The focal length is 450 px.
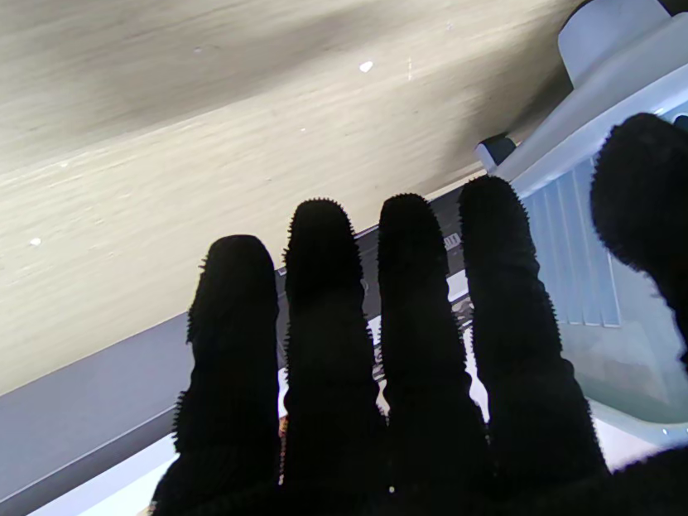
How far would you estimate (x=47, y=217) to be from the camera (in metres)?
0.190

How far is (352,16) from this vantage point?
14.8 cm

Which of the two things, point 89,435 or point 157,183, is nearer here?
point 157,183

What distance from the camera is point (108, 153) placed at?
0.167 meters

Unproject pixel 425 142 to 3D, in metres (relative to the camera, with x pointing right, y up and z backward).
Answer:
(0.058, 0.081, -0.312)

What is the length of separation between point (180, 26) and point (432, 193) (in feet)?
1.347

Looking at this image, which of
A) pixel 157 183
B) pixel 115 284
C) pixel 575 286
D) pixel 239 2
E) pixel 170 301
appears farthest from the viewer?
pixel 170 301

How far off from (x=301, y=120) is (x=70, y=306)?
203 millimetres

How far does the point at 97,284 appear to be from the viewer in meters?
0.291

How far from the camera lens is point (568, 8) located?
20.6cm

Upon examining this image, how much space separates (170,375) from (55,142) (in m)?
0.492

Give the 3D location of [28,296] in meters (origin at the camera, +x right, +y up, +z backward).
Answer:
(-0.162, -0.020, -0.260)

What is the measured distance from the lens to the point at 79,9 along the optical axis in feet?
0.355

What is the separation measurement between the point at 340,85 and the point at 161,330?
0.486 metres

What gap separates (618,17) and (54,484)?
0.687 metres

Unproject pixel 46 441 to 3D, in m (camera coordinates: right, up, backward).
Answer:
(-0.335, -0.209, -0.567)

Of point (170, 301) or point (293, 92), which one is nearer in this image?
point (293, 92)

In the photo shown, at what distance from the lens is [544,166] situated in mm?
238

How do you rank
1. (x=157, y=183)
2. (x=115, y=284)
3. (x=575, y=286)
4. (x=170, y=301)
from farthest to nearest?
(x=170, y=301)
(x=115, y=284)
(x=575, y=286)
(x=157, y=183)

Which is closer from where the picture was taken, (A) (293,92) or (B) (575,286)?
(A) (293,92)

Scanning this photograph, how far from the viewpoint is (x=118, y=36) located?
11.9cm

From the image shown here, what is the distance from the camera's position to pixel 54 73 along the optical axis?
0.123 m

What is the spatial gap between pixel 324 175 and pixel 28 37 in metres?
0.183
